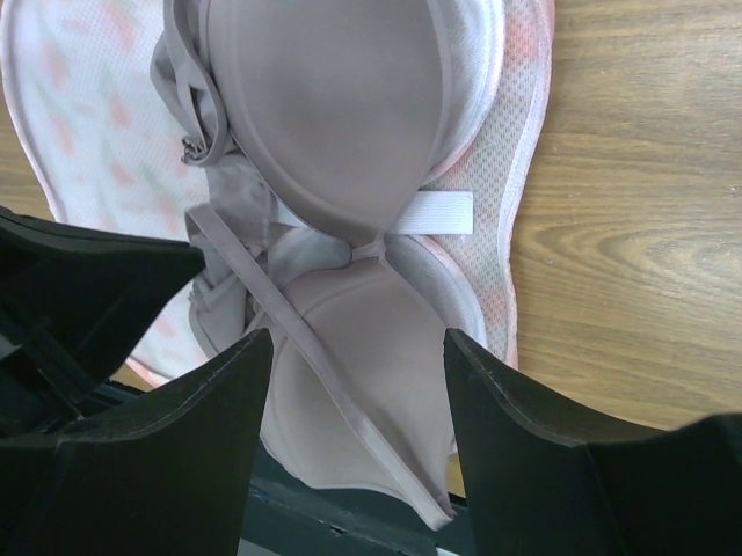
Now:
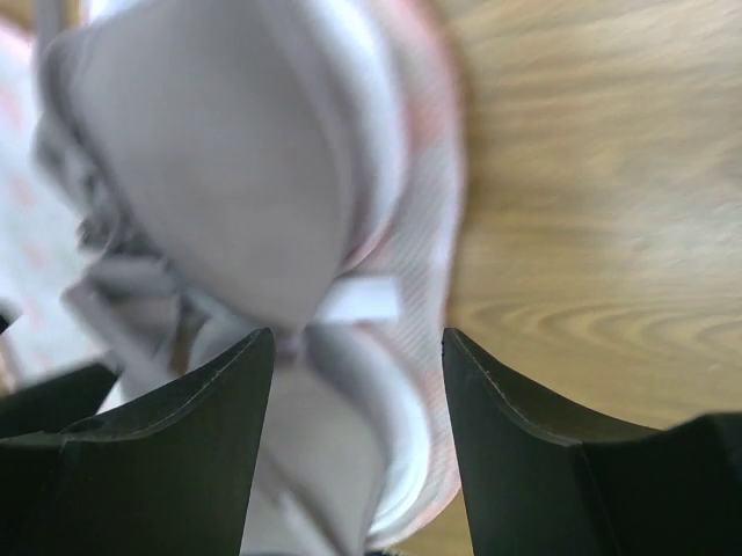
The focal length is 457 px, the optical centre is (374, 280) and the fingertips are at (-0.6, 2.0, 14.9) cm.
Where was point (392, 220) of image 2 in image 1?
[479, 132]
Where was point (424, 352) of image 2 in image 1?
[489, 269]
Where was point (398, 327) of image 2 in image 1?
[468, 242]
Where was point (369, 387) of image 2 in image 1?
[437, 296]
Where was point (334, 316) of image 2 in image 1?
[412, 226]
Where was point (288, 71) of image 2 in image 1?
out of view
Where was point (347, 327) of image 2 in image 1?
[423, 236]
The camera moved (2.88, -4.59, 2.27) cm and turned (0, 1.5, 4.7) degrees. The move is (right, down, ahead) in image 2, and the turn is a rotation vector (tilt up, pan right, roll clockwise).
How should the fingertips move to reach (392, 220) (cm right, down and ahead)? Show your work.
Match in image 1: (479, 132)
Lens distortion: small
With the camera's turn undone = (479, 132) rotated by (0, -1.5, -4.7) degrees = (454, 125)
Disparity in y = 125 - 220 = -95 px
Pixels from centre = 125 - 280 = -155 px
Depth = (focal length * move down - pixels from centre * move ahead) / disparity = (457 * (-4.59) - (-155) * 2.27) / (-95) = (-2097.63 - (-351.85)) / (-95) = -1745.78 / (-95) = 18.4 cm
Right of the camera = (x - centre x) * depth / focal length = (392 - 374) * 18.4 / 457 = 0.7 cm
Down from the camera = (y - centre y) * depth / focal length = (220 - 280) * 18.4 / 457 = -2.4 cm
From the fingertips = (right, down, depth) - fingertips = (0.7, -2.4, 18.4) - (-0.6, 2.0, 14.9) = (1.3, -4.4, 3.5) cm
Between the fingers? no
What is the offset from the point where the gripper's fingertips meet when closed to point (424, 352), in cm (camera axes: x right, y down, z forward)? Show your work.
Match in image 1: (489, 269)
Lens distortion: small
With the camera's turn undone = (489, 269) rotated by (0, -1.5, -4.7) degrees = (475, 260)
Disparity in y = 260 - 352 = -92 px
Pixels from centre = 260 - 280 = -20 px
Depth = (focal length * move down - pixels from centre * move ahead) / disparity = (457 * (-4.59) - (-20) * 2.27) / (-92) = (-2097.63 - (-45.4)) / (-92) = -2052.23 / (-92) = 22.3 cm
Right of the camera = (x - centre x) * depth / focal length = (424 - 374) * 22.3 / 457 = 2.4 cm
Down from the camera = (y - centre y) * depth / focal length = (352 - 280) * 22.3 / 457 = 3.5 cm
From the fingertips = (right, down, depth) - fingertips = (2.4, 3.5, 22.3) - (-0.6, 2.0, 14.9) = (3.0, 1.5, 7.4) cm
Between the fingers? no
